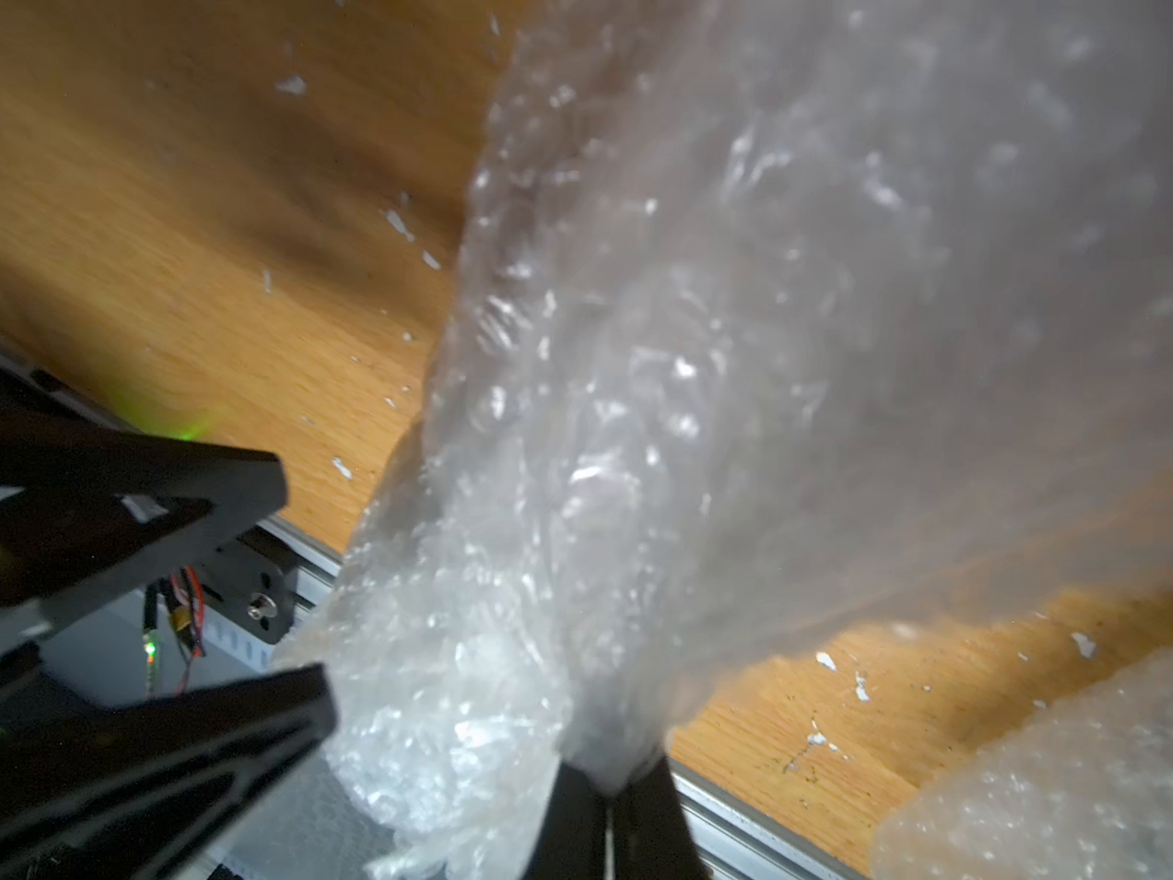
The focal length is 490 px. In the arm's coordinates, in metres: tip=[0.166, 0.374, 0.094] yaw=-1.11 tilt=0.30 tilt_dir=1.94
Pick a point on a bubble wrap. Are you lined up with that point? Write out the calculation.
Bubble wrap: at (1140, 780)
Going straight down, the gripper lands at: (673, 486)
Offset right in the image ≈ 0.120 m
Offset up in the image ≈ -0.032 m
Image right, in the arm's axes = (cos(yaw), sin(yaw)) = (cos(-1.11), sin(-1.11)) = (0.445, -0.896)
Image up, in the arm's axes = (-sin(yaw), cos(yaw)) = (0.896, 0.445)
Move = offset right × image right + offset up × image up = 0.120 × (0.445, -0.896) + (-0.032) × (0.896, 0.445) = (0.025, -0.122) m
Target = tip + move = (0.166, 0.374) + (0.025, -0.122) = (0.191, 0.252) m
Distance to move = √(0.025² + (-0.122)²) = 0.125 m
Lined up (within 0.02 m)? 0.125 ≥ 0.02, so no
